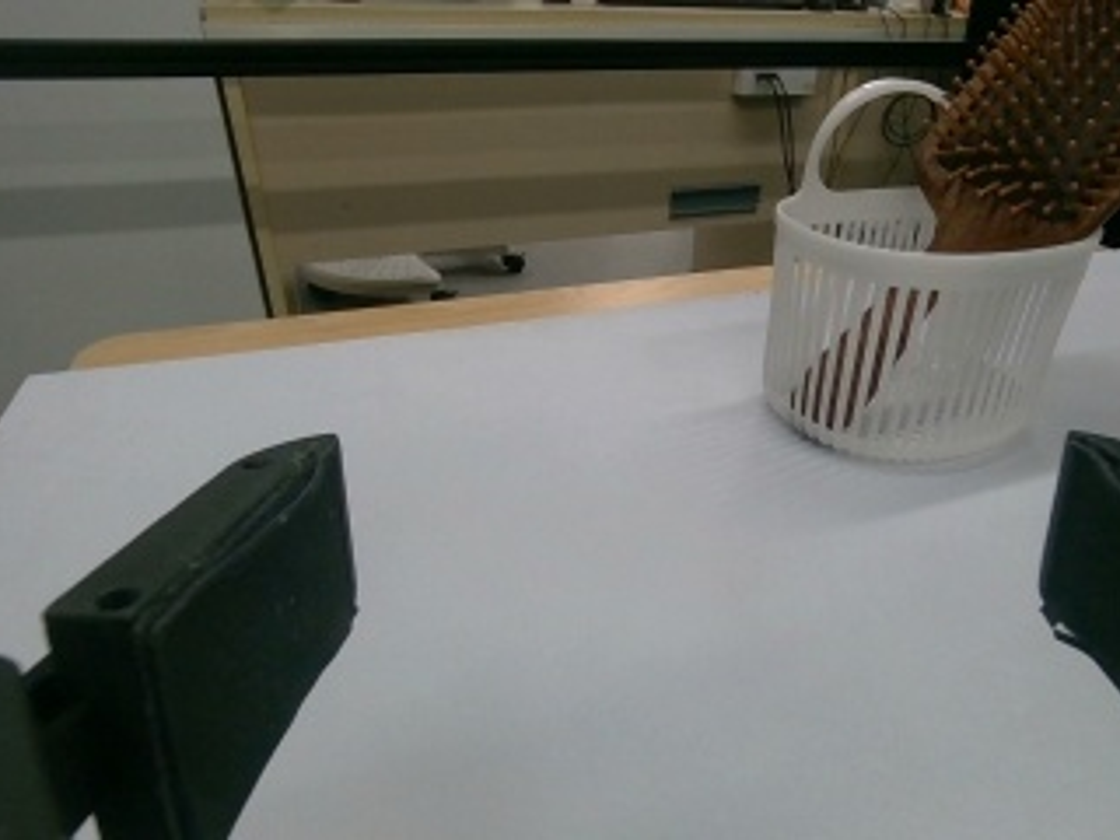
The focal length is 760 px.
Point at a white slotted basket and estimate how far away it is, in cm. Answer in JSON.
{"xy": [915, 334], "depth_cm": 29.1}
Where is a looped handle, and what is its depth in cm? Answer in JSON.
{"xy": [876, 89], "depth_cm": 32.5}
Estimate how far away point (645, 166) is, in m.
1.518
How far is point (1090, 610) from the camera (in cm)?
8.6
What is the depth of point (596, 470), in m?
0.316
